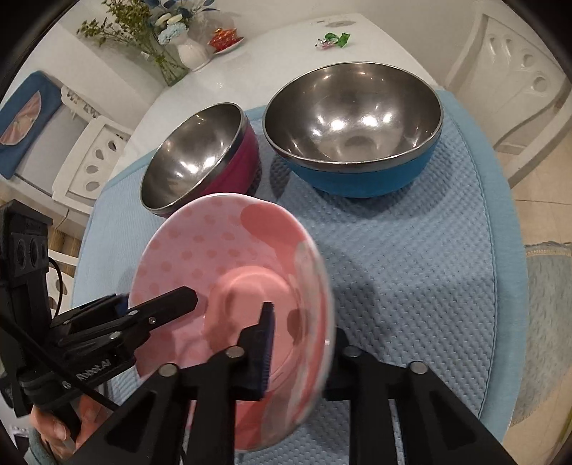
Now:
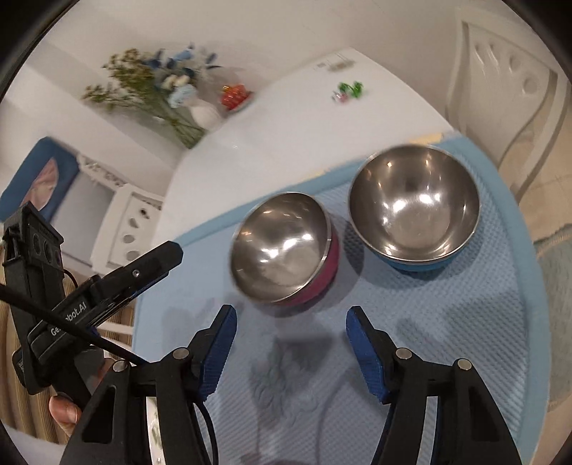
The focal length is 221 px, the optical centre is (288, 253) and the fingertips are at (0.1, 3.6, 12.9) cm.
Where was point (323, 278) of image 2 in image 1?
[225, 185]
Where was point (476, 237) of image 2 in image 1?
[439, 182]
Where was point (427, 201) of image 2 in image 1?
[373, 123]
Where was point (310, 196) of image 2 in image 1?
[235, 105]
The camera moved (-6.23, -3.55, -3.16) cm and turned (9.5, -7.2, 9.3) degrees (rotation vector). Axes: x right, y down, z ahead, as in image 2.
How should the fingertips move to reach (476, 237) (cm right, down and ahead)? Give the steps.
Same point in image 1: (439, 182)
Lens distortion: too large to triangulate
Estimated depth ≈ 15.5 cm
Right of the camera ≈ 18.1 cm
Down from the camera ≈ -1.6 cm
Offset = (right, down, depth) − fingertips = (18.1, -1.6, 15.5) − (0.1, 3.6, 12.9) = (18.0, -5.2, 2.6) cm
Is that point where the fingertips would close? no
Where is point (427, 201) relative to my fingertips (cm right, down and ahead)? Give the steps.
Same point in image 1: (373, 123)
Lens distortion: too large to triangulate
Estimated depth ≈ 17.0 cm
Right of the camera ≈ 12.8 cm
Down from the camera ≈ -4.8 cm
Offset = (right, down, depth) − fingertips = (12.8, -4.8, 17.0) − (0.1, 3.6, 12.9) = (12.7, -8.4, 4.1) cm
Is that point where the fingertips would close? no
